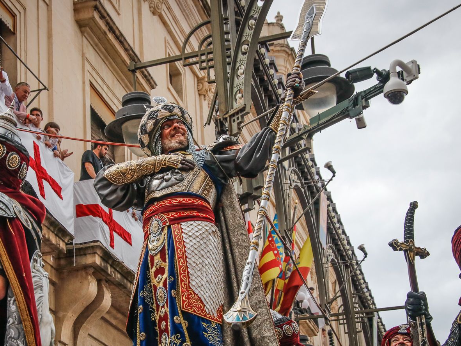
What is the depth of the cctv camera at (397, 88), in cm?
1089.1
